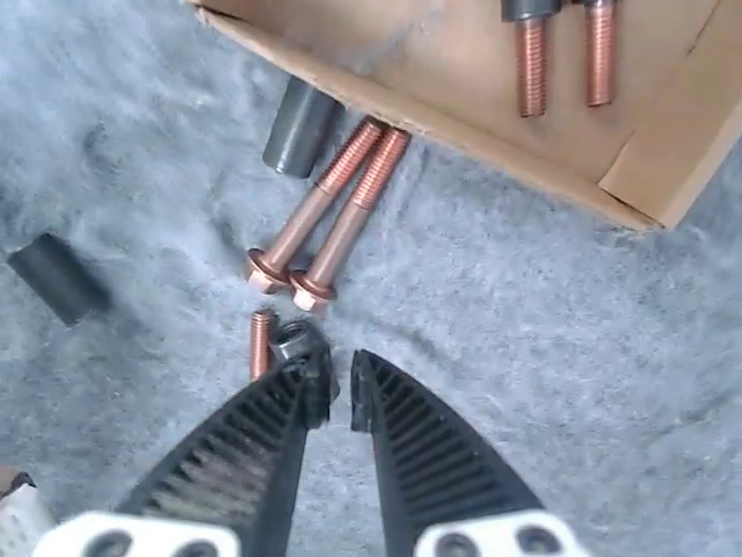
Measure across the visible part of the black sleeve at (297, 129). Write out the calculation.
Actual span ~ 1.9 cm
Edge pixels: (275, 118), (325, 143)
Span in pixels = sqrt((325 - 275)**2 + (143 - 118)**2) = 56 px
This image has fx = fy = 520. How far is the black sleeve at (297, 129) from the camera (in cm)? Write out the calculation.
Depth = focal length * actual span / span in pixels = 520 * 1.9 / 56 = 17.6 cm
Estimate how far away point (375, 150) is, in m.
0.192
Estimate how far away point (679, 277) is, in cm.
20.8
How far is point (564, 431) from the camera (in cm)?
23.5
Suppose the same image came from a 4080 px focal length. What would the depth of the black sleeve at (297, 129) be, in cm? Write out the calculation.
Depth = focal length * actual span / span in pixels = 4080 * 1.9 / 56 = 138.4 cm
